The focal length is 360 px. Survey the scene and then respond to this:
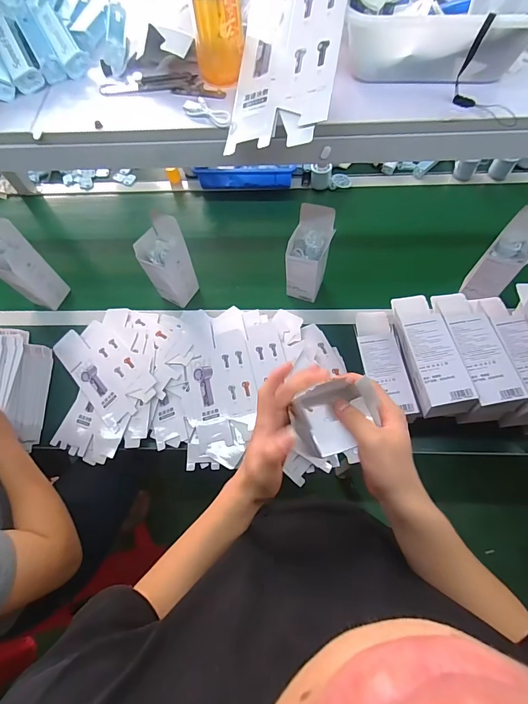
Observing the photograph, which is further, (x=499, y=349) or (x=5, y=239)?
(x=5, y=239)

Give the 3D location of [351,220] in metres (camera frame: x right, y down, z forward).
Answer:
(0.254, -0.384, 1.063)

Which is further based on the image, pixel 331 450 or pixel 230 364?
pixel 230 364

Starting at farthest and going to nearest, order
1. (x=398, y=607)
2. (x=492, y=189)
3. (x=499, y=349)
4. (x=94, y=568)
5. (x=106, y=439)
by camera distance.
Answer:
(x=492, y=189) > (x=94, y=568) > (x=106, y=439) > (x=499, y=349) > (x=398, y=607)

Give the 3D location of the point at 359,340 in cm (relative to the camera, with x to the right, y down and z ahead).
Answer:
(18.4, -2.2, 70.1)

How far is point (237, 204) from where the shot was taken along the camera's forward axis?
3.560ft

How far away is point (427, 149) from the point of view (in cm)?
95.0

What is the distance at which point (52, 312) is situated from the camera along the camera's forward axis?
0.908 metres

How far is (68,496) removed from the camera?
0.854 meters

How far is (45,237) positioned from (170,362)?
2.075ft

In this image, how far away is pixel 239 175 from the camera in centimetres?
98.1

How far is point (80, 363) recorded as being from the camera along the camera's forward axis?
83.8 cm

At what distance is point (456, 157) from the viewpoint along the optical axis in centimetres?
94.4

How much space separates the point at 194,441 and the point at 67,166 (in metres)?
0.892

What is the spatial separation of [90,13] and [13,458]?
2.330ft

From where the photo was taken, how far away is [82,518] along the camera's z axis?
87.3 cm

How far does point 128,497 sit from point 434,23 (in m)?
1.106

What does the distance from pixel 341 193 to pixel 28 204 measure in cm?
89.7

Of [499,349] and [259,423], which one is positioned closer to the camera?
[259,423]

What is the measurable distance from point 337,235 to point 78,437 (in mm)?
874

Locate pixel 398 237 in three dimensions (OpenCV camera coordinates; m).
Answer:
(0.413, -0.352, 1.122)

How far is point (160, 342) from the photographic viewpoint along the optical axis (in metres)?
0.825

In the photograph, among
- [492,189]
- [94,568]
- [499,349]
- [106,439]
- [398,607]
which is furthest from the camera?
[492,189]
